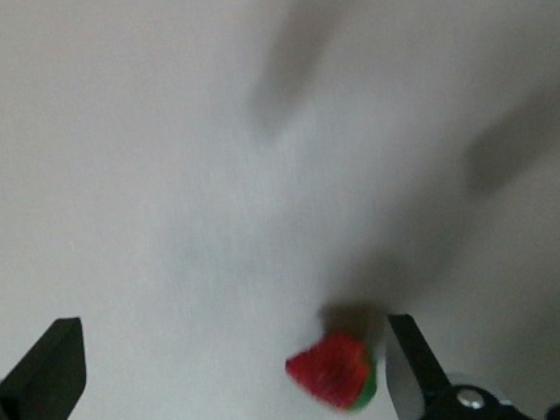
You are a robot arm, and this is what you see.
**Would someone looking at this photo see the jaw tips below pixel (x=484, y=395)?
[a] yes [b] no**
[b]

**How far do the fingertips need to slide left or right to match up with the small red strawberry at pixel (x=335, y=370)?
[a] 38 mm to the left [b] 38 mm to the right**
[b]

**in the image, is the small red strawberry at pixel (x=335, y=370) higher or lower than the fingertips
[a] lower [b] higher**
[a]

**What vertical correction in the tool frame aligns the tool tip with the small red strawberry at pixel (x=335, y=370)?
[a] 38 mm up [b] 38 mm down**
[b]

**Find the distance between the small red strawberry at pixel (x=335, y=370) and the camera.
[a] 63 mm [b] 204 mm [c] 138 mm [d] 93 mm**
[b]

